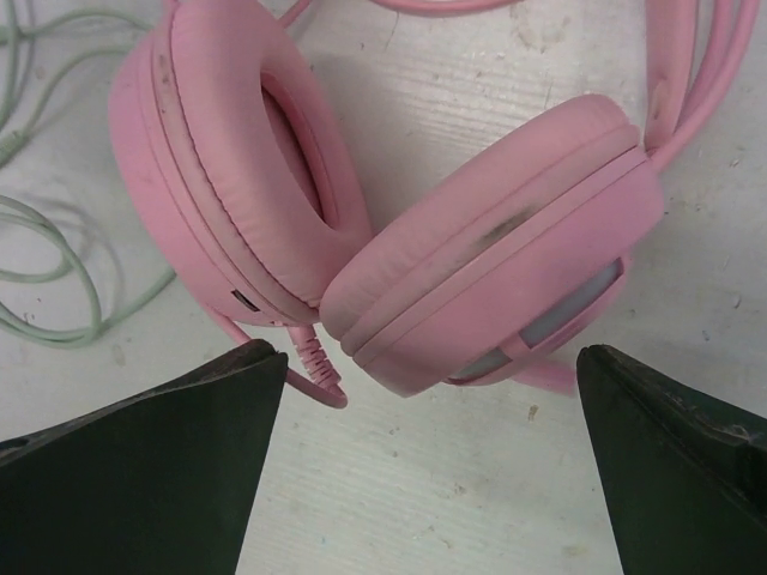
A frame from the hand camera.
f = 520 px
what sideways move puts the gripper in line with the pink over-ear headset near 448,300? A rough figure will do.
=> right by 5 mm
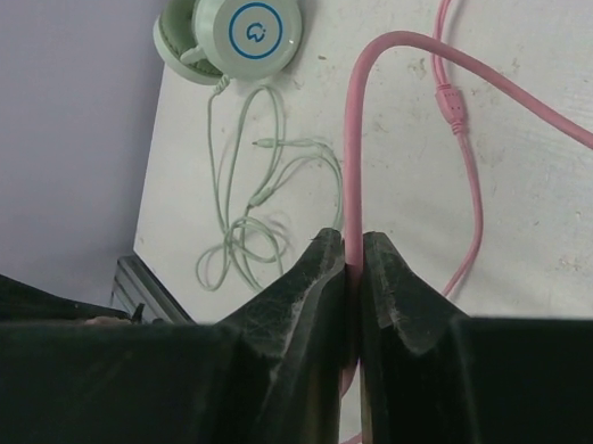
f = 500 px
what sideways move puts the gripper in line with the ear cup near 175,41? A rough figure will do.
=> left by 184 mm
